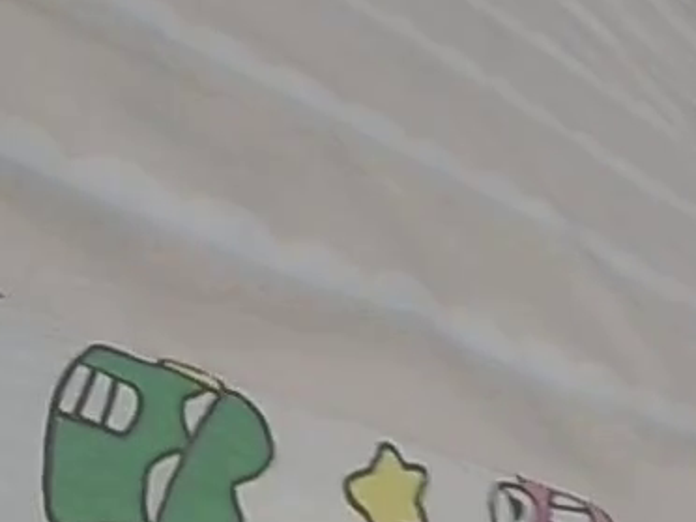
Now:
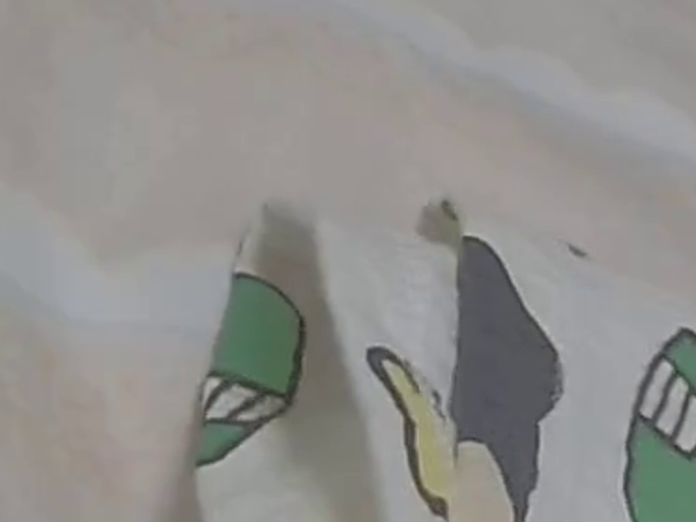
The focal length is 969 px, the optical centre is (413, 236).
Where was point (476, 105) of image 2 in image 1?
out of view
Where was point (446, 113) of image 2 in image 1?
out of view
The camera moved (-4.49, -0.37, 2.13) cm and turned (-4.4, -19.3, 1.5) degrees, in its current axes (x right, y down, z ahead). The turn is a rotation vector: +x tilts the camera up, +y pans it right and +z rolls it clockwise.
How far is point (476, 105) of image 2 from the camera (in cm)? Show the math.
In image 1: out of view, so can't triangulate
Depth by eye ≈ 18.7 cm
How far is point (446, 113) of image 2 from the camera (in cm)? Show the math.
In image 1: out of view, so can't triangulate
Depth by eye ≈ 18.1 cm
